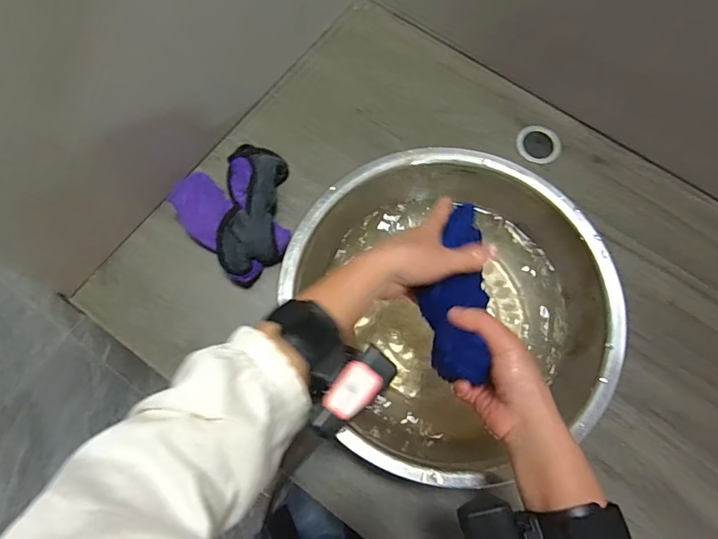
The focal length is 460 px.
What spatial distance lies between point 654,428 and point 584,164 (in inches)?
13.30

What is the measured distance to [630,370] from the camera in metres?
0.525

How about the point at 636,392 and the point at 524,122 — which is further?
the point at 524,122

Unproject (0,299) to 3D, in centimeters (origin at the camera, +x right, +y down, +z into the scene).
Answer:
(-99.4, 8.2, 126.3)

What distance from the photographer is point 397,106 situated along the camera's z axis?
626 mm

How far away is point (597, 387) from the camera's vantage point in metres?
0.436

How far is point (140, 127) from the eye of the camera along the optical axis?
51.0cm

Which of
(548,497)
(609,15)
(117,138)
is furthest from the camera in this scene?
(609,15)

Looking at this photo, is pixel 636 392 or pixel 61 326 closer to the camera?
pixel 636 392

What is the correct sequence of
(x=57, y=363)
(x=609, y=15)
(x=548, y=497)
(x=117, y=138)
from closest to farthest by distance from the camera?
1. (x=548, y=497)
2. (x=117, y=138)
3. (x=609, y=15)
4. (x=57, y=363)

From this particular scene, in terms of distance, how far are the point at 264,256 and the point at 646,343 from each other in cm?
46.1

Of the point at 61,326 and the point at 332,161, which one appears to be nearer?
the point at 332,161

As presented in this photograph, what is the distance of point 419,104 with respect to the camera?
2.064ft

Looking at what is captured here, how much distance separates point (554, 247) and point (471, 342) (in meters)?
0.237

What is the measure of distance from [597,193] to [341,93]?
14.69 inches

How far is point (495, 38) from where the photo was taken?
2.027 ft

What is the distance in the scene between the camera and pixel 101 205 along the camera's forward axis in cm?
51.2

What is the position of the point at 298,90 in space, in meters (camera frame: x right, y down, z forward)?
(-0.083, -0.246, 0.625)

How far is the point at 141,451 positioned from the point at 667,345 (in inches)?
22.42

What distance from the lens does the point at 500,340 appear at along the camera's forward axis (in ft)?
1.075

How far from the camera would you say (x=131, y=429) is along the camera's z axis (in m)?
0.240

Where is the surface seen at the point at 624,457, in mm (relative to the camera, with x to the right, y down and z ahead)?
(290, 205, 498)

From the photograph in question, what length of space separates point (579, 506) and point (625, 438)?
27.3 centimetres
